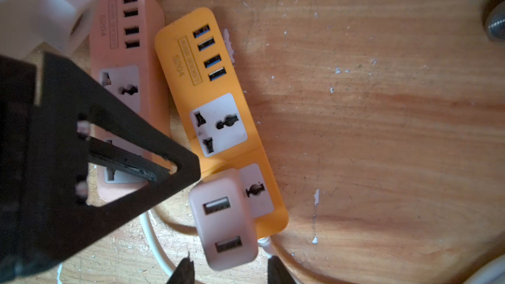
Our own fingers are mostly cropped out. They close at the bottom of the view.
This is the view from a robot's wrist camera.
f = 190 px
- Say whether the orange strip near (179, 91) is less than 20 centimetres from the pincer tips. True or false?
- true
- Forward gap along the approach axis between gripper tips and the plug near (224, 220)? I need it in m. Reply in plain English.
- The remaining forward travel before the fingers are even with the plug near (224, 220) is 0.019 metres.
